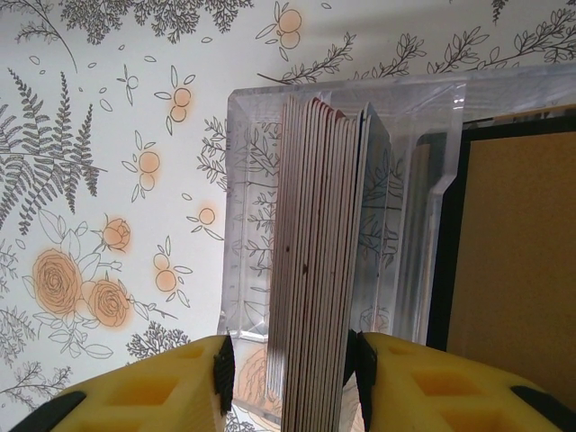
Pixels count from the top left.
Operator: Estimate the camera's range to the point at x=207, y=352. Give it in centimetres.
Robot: around 7.9cm
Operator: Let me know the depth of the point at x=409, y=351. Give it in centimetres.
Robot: around 7.7cm
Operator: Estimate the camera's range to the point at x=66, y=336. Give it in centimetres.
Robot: around 20.8cm
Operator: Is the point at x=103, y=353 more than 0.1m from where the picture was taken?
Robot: yes
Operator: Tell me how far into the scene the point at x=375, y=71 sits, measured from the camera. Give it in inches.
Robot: around 5.5in
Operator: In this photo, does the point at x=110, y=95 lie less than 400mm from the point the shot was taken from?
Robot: yes
